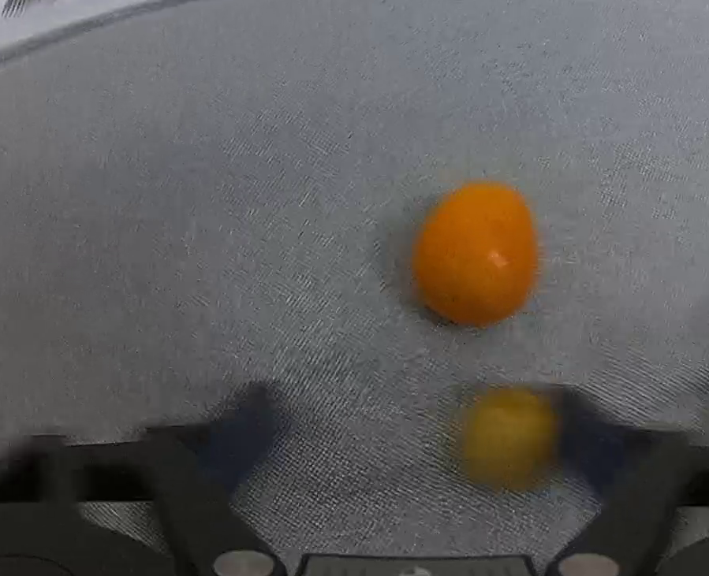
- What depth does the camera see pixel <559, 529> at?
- 138 mm
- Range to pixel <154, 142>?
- 192 mm
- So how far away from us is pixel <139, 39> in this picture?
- 212 mm
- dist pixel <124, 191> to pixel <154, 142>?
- 21 mm
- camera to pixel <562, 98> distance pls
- 187 mm
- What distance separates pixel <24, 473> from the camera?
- 83 mm
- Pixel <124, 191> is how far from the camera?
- 185 mm
